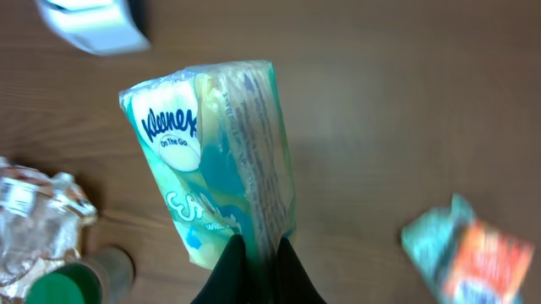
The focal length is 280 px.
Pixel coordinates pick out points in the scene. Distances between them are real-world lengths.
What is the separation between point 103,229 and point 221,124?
14.45 inches

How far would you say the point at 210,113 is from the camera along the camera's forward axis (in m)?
0.071

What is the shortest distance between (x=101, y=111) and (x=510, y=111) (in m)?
0.490

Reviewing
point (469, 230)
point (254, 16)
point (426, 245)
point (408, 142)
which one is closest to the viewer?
point (469, 230)

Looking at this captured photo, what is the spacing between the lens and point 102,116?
36.0 cm

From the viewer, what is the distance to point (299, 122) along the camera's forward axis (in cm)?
32.6

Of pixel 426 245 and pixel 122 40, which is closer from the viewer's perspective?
pixel 426 245

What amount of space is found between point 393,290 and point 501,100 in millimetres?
243

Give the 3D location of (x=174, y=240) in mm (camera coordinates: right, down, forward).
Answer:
(-118, 112, 344)

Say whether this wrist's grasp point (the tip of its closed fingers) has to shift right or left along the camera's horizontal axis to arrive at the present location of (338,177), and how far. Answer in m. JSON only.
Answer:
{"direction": "right", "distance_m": 0.082}

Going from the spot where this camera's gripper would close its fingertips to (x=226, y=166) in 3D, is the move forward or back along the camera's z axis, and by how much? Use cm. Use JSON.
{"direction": "back", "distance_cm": 1.8}

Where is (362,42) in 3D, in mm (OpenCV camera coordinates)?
(110, -126, 318)

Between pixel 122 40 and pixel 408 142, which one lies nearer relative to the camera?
pixel 408 142

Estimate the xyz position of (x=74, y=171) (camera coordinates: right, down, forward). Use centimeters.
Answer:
(-25.8, 2.8, 36.4)

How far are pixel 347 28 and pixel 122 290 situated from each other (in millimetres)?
410

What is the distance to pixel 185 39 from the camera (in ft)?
1.138

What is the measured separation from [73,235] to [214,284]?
38.1 cm

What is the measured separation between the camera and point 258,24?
0.335m

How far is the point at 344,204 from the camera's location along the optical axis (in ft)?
1.044

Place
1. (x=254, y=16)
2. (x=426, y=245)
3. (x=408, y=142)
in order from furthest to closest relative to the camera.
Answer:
(x=254, y=16), (x=408, y=142), (x=426, y=245)

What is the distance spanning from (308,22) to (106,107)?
0.280 meters

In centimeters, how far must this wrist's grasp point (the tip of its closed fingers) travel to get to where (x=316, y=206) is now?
23.6

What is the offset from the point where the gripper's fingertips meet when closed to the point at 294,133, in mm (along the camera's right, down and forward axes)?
(32, -55, 232)

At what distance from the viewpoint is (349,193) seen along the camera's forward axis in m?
0.317

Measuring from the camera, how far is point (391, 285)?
31.0 centimetres

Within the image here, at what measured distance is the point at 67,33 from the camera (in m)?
0.315

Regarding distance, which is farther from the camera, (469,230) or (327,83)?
(327,83)
